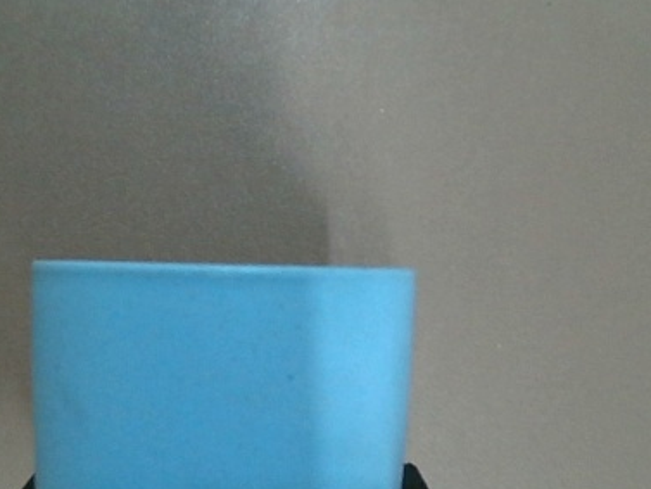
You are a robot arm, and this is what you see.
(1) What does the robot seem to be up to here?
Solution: Handling a blue object
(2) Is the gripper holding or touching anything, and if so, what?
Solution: It seems to be holding a smooth blue object that looks like a cup.
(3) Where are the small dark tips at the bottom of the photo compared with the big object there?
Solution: On either side of it
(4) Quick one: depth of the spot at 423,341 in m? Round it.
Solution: Around 0.19 m.
